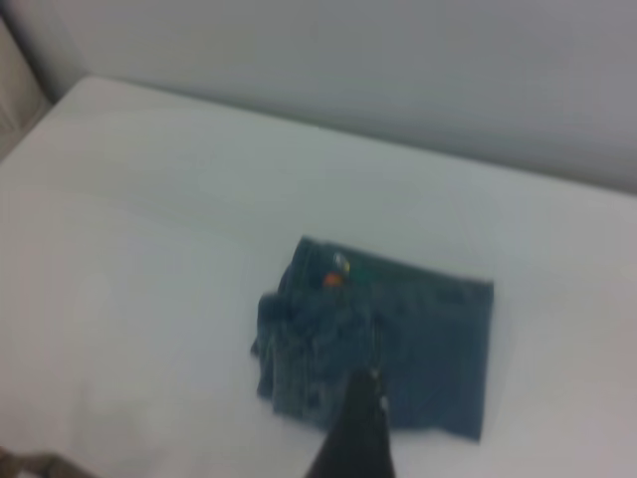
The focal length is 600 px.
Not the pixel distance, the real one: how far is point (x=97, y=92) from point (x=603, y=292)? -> 87.8 centimeters.
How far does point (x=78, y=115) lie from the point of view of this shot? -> 106.0 centimeters.
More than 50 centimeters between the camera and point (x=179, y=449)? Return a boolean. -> True
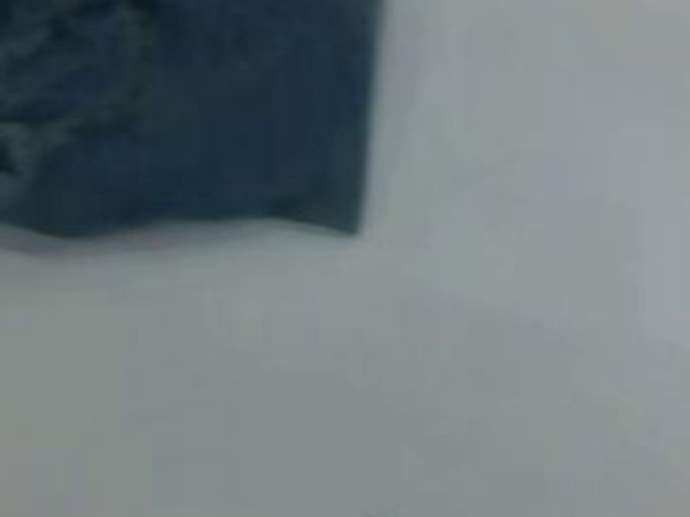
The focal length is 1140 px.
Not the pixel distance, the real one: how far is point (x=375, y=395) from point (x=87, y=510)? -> 12.9 centimeters.
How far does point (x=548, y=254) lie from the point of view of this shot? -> 52.7 centimeters.
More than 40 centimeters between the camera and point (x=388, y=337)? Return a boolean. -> True
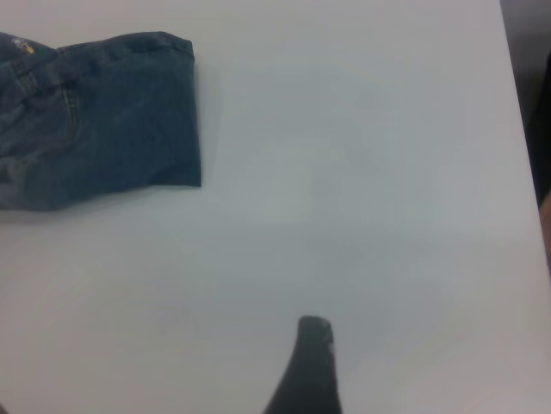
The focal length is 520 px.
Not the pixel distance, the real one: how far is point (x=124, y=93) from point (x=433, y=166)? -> 31.4 centimeters.
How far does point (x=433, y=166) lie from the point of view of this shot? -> 49.5 centimeters.
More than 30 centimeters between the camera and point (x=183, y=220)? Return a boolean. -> True
